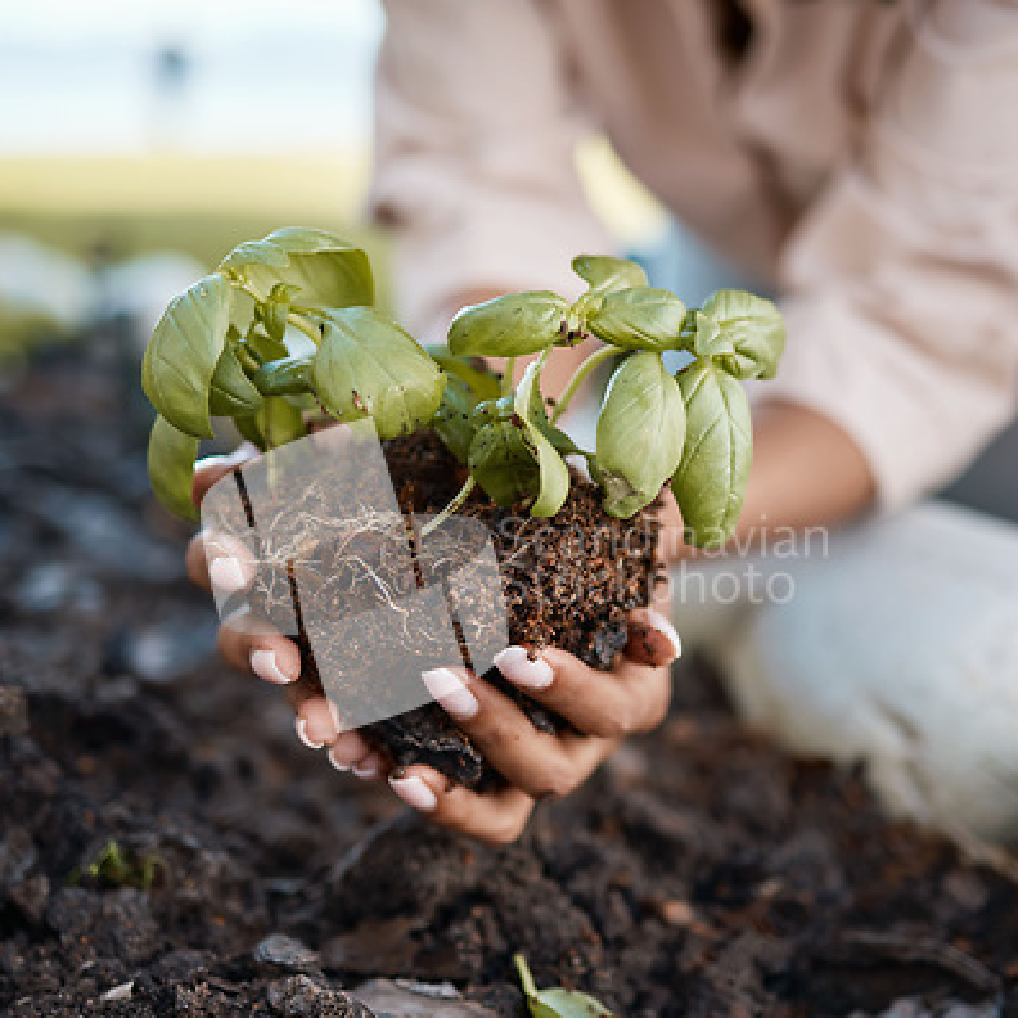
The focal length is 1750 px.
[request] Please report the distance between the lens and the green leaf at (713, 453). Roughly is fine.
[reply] 512 mm
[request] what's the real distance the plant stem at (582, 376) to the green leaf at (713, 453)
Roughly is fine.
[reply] 49 mm
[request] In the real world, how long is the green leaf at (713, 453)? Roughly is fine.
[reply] 53 mm
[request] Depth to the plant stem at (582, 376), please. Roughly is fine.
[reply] 533 mm
